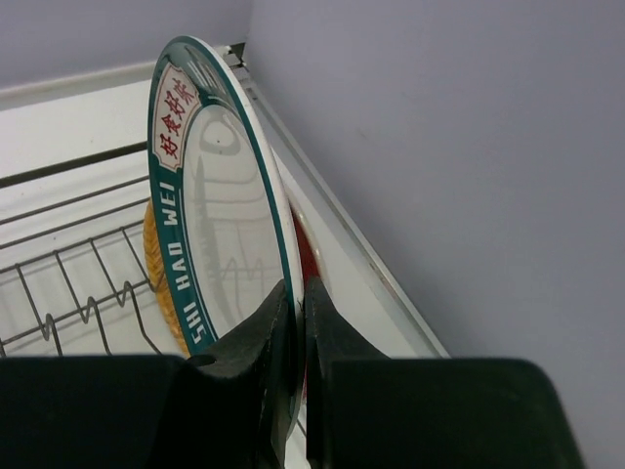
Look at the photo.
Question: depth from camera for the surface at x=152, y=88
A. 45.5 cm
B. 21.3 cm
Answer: B

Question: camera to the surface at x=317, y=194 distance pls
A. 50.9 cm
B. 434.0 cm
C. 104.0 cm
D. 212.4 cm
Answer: A

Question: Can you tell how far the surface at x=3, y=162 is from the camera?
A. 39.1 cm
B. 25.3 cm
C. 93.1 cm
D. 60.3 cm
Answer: A

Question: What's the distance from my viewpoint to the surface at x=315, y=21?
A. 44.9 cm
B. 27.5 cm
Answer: A

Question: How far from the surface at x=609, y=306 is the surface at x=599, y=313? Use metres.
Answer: 0.012 m

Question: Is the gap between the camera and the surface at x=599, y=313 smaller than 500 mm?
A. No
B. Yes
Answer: B

